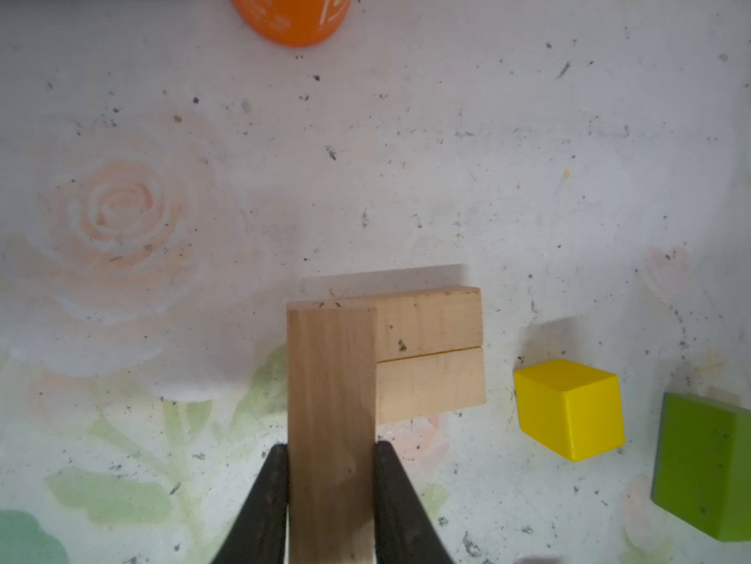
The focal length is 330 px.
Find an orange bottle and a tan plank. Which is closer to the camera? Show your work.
Orange bottle: pixel (297, 22), depth ~ 12.4 cm
Tan plank: pixel (329, 330), depth ~ 8.8 cm
Comparison: 8.8 < 12.4
Closer: tan plank
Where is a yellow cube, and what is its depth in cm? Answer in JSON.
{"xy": [570, 411], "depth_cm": 13.9}
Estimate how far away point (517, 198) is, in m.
0.165
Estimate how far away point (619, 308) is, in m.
0.181
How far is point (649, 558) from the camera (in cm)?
19.0
